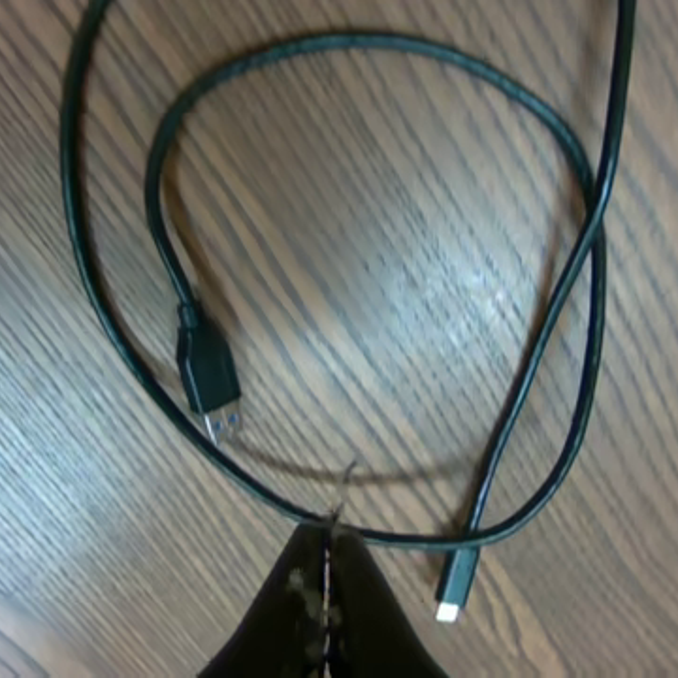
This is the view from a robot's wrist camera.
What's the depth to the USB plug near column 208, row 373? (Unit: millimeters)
195
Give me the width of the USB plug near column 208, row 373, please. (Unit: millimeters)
18
